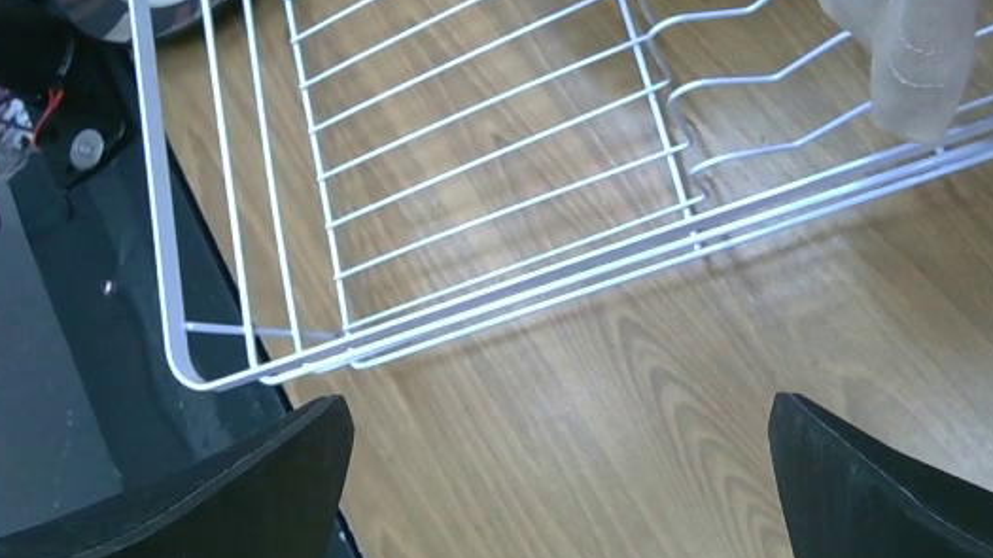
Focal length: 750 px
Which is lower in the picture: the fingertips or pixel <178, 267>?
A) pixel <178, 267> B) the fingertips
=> B)
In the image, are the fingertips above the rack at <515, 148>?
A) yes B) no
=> B)
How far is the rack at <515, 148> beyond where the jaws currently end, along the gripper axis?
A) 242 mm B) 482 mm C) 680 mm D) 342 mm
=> A)
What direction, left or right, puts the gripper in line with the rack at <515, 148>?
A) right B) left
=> B)
